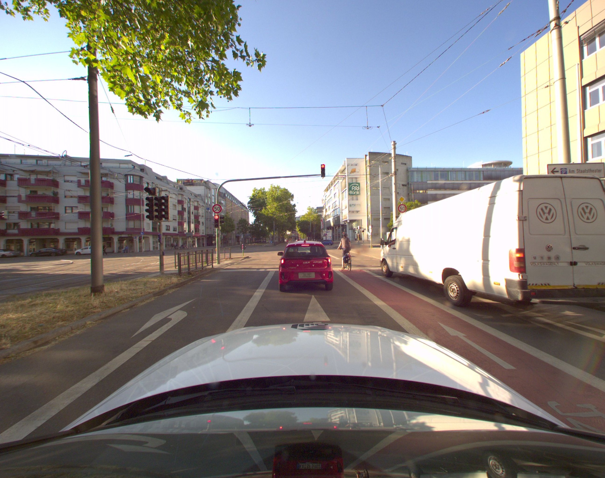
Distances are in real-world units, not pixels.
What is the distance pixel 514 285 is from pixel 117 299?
8.18 m

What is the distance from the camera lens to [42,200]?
125ft

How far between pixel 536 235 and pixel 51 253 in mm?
57778

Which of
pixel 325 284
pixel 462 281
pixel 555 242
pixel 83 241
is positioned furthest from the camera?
pixel 83 241

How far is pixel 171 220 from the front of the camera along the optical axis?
10.6 m

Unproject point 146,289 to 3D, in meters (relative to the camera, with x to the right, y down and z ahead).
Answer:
(-4.58, 1.45, 6.49)

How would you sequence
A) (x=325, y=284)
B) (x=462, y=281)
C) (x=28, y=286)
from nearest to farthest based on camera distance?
(x=462, y=281) < (x=325, y=284) < (x=28, y=286)

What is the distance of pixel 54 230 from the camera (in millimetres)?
39023

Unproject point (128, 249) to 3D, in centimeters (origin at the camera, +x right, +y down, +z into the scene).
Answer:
(-3611, 238, 4592)

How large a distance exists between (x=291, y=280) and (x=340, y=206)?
72.4m

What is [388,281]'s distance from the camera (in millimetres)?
8175

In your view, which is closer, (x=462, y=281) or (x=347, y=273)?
(x=462, y=281)

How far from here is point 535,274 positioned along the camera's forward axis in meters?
3.73

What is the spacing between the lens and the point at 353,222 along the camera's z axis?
72.2 meters

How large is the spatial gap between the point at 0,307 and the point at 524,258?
34.1 feet

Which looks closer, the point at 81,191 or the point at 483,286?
the point at 483,286

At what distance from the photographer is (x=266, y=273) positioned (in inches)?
398

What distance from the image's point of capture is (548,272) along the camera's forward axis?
12.4 ft

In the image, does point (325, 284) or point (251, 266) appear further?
point (251, 266)

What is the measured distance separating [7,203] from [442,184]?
95.1m

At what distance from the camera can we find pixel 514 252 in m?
3.76

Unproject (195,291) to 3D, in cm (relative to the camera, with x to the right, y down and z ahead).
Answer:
(-332, 159, 673)

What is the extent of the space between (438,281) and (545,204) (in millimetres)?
2709
